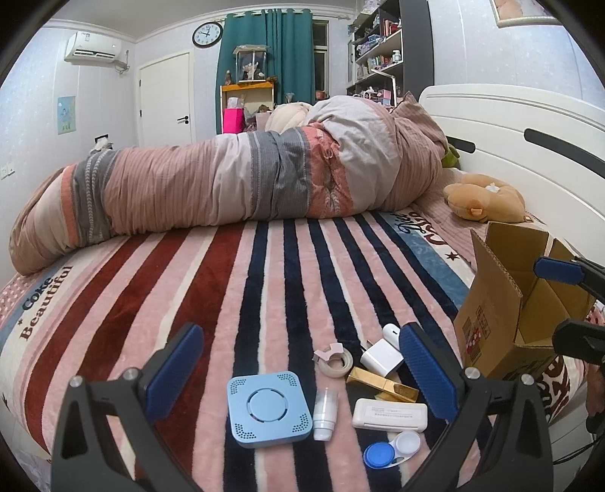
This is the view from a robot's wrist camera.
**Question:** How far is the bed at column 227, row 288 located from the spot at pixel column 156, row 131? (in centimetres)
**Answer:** 333.2

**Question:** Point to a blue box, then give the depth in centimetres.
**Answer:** column 267, row 409, 19.5 cm

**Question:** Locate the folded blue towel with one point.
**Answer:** no folded blue towel in view

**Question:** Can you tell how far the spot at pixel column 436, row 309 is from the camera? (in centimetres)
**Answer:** 34.7

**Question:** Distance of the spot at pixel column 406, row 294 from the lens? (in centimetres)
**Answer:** 38.4

